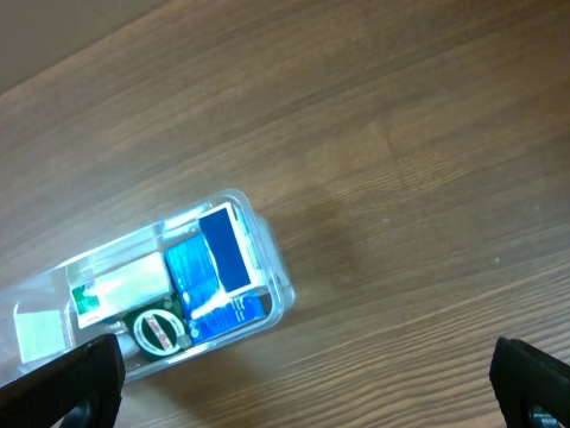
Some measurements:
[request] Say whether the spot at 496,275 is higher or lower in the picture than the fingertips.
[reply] higher
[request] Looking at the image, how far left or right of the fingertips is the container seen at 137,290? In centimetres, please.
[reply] 20.6 to the left
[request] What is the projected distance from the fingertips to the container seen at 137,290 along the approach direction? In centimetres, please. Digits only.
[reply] 28.6
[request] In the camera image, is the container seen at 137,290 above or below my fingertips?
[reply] above
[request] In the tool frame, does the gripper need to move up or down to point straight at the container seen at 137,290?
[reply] down
